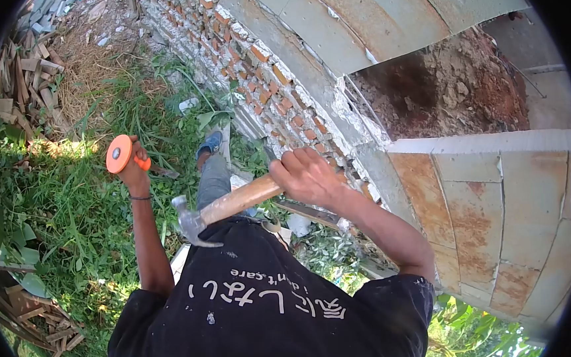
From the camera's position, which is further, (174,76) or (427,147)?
(174,76)

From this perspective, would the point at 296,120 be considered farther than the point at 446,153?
Yes

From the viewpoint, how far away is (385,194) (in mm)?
709

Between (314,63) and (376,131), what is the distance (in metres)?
0.283

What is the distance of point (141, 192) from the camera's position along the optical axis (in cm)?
31.8

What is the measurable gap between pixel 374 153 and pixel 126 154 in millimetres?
668

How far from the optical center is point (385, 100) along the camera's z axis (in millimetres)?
958

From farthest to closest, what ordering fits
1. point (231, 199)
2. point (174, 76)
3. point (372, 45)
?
1. point (174, 76)
2. point (372, 45)
3. point (231, 199)

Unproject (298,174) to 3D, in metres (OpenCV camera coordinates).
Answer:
(0.018, -0.006, 0.291)

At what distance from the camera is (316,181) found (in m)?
0.299

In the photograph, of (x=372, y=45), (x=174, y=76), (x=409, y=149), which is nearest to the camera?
(x=372, y=45)

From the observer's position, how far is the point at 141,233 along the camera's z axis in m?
0.309

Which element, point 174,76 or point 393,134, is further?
point 174,76

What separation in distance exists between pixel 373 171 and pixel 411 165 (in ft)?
0.569

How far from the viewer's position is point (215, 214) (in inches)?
11.06

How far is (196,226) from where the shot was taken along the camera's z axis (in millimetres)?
270

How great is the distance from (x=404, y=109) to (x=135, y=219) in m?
1.206

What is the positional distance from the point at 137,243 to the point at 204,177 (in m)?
0.385

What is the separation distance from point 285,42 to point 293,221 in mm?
1322

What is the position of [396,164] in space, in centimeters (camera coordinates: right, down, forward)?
(34.9, -4.6, 57.1)

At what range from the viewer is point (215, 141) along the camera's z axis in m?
1.236

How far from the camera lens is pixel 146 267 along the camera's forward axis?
0.963 feet

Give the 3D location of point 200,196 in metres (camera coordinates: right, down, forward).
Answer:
(-0.266, 0.057, 0.597)
